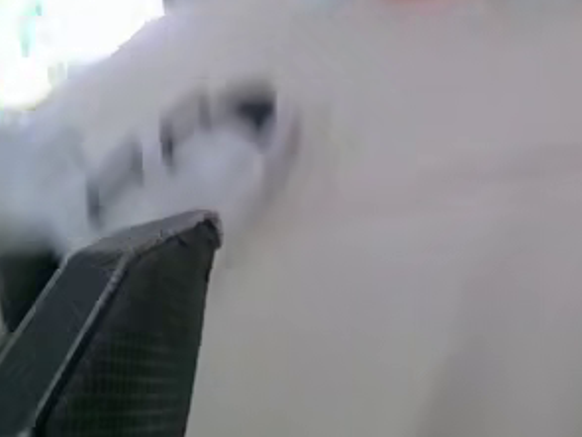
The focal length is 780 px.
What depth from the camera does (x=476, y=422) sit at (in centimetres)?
18.5

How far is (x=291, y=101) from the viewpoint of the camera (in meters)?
0.383

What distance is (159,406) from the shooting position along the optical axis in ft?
0.271

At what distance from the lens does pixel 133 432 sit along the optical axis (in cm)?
7.7

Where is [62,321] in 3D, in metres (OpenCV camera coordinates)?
(-0.020, 0.009, 0.072)

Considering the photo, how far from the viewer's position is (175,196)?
1.198 ft

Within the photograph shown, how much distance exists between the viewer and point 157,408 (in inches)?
3.23

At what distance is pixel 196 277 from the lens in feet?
0.321

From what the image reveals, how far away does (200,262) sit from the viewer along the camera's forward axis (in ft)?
0.324

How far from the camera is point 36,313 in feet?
0.245
